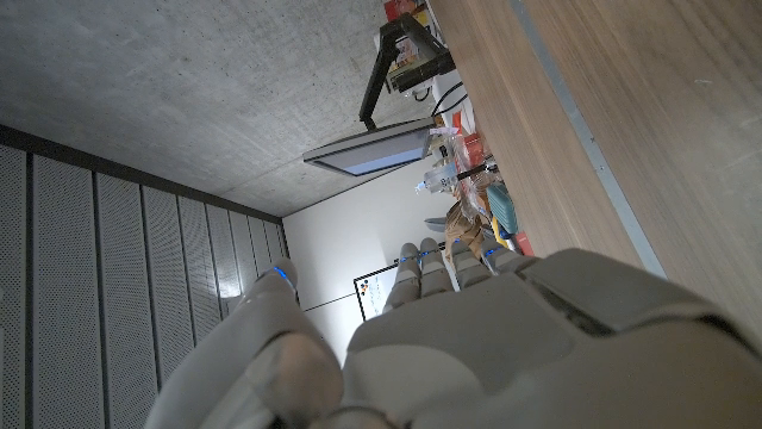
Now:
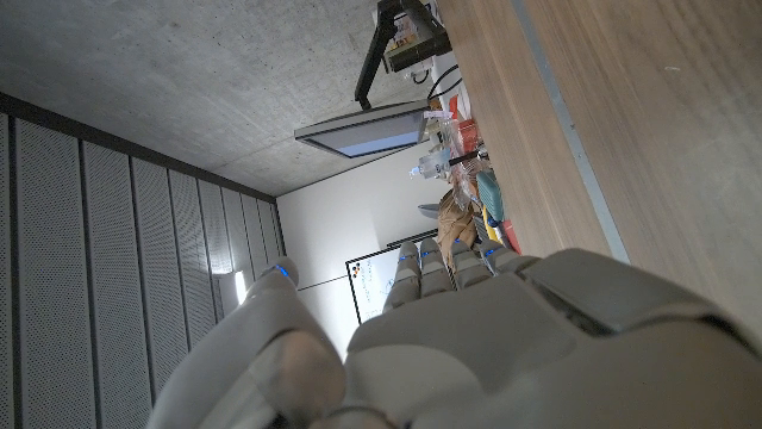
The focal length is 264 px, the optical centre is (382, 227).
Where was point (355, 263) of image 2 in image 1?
[363, 281]
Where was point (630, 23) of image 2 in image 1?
[653, 39]
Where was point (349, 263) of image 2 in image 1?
[357, 281]
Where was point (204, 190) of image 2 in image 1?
[212, 214]
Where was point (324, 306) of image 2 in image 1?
[333, 325]
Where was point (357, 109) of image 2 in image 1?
[362, 129]
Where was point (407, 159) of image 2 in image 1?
[412, 174]
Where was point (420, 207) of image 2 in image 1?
[427, 222]
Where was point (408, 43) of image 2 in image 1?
[409, 63]
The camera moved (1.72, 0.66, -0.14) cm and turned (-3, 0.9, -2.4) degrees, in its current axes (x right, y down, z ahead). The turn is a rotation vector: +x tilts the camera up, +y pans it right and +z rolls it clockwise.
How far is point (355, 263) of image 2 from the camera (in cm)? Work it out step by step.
Match in image 1: (363, 281)
Lens distortion: small
With the camera's turn undone = (363, 281) rotated by (3, -0.9, 2.4) degrees = (357, 266)
Shift in y = 266 - 263 = 3 px, too small to triangulate
Estimated depth: about 211.4 cm
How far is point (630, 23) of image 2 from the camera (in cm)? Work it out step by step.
Match in image 1: (653, 39)
Lens distortion: small, but non-square pixels can throw off triangulation
Estimated depth: about 15.9 cm
